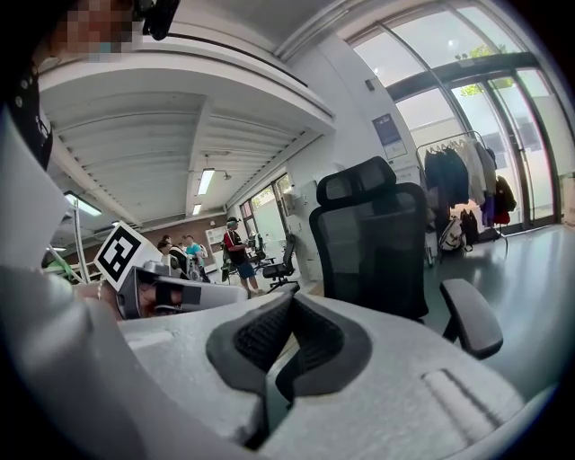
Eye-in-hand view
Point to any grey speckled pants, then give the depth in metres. not in the image
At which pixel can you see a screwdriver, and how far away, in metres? not found
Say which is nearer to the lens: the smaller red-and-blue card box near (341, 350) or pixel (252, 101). can't see any smaller red-and-blue card box
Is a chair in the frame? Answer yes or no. yes
